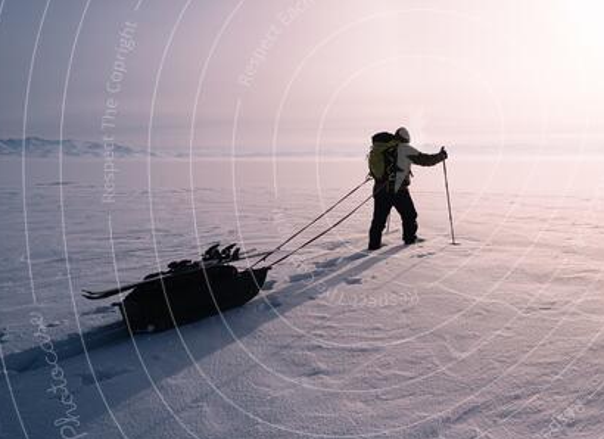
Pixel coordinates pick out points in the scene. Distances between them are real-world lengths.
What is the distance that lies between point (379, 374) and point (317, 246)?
21.6ft

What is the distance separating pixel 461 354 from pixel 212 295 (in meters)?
3.39

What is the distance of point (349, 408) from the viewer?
3.87 meters

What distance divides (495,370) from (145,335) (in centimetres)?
425

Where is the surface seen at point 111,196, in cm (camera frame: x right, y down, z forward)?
(-978, -135, 2767)

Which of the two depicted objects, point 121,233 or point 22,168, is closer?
point 121,233

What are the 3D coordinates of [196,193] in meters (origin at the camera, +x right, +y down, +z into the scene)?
(-5.65, -1.59, 28.54)

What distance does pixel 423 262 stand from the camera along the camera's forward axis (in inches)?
324

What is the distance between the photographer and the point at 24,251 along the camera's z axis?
41.6 feet

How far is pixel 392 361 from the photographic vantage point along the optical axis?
457 centimetres

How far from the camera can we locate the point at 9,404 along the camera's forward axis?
478 cm

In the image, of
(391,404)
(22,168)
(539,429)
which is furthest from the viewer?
(22,168)

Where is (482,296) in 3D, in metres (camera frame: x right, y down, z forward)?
(2.60, 1.12, 6.02)

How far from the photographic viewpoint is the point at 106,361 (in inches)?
216

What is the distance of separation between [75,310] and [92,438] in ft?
12.3

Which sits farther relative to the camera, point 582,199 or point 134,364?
point 582,199

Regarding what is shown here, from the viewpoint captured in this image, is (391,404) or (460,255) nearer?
(391,404)

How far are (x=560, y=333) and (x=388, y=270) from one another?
146 inches

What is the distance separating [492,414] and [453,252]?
576 centimetres

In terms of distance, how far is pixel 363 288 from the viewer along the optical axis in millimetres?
7117

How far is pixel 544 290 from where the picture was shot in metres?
5.90

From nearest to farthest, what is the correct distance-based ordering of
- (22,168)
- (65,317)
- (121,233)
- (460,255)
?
1. (65,317)
2. (460,255)
3. (121,233)
4. (22,168)

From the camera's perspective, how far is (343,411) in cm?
384
